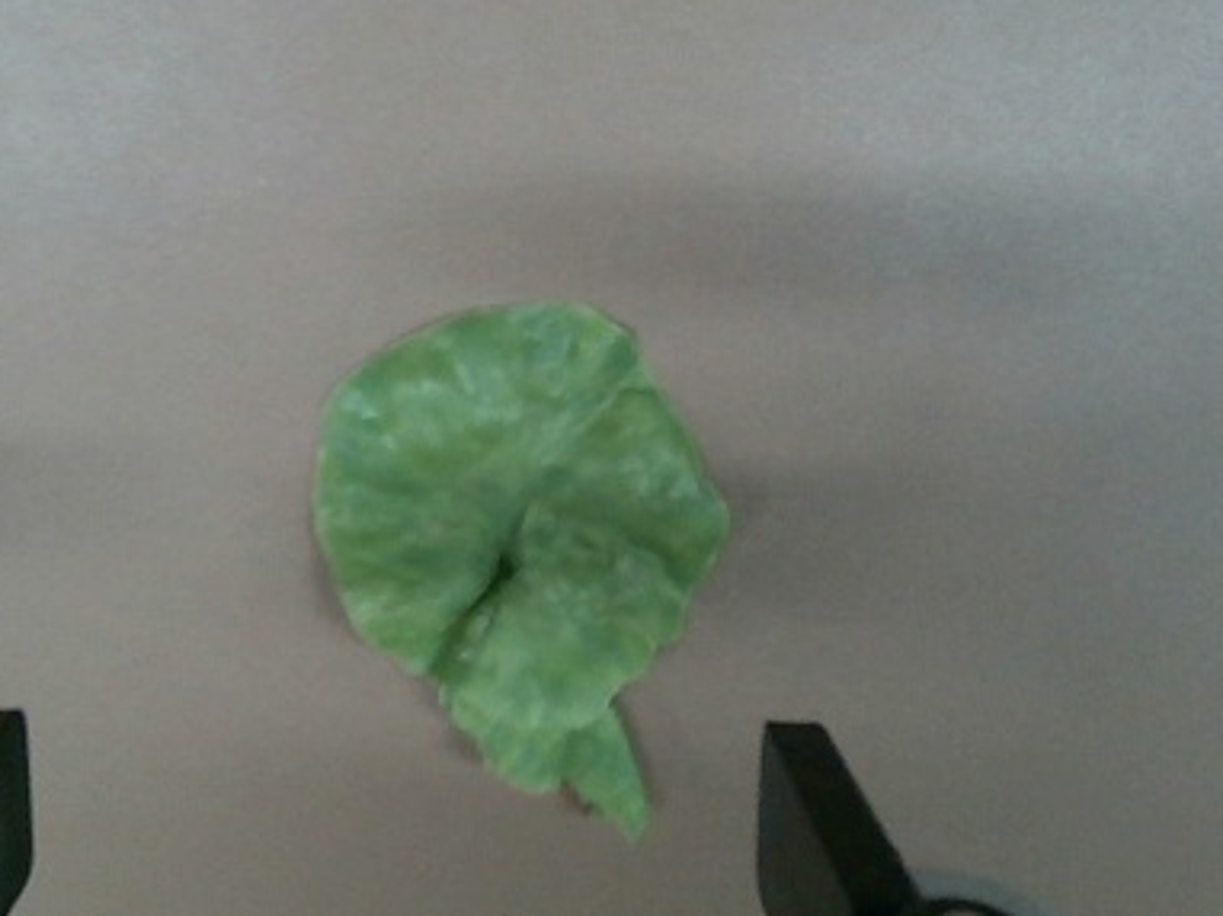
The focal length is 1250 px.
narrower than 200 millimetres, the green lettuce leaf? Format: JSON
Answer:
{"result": true}
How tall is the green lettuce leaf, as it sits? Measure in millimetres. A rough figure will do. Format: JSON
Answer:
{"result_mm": 19}
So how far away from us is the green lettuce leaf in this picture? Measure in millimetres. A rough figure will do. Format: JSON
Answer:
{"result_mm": 337}
